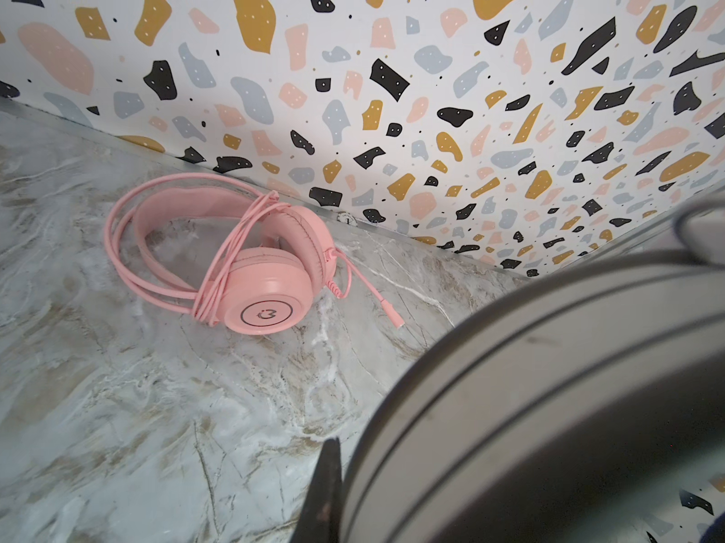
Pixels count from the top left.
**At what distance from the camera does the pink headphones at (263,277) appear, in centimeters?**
28 cm

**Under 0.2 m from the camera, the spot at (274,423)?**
no

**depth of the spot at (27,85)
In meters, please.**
0.33 m

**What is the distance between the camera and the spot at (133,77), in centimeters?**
34 cm

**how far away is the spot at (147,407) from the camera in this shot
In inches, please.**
10 in

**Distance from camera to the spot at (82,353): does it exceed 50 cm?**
no

